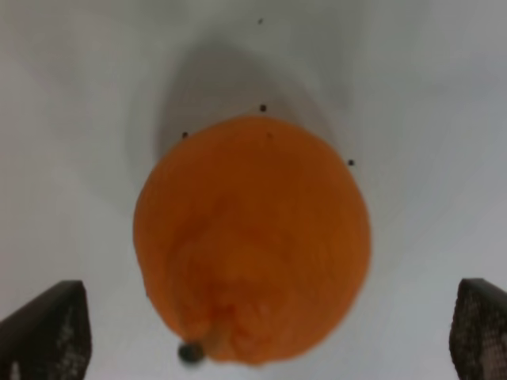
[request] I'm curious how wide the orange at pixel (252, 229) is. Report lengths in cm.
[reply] Around 7.7 centimetres.
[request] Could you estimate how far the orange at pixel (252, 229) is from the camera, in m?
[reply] Around 0.135 metres.
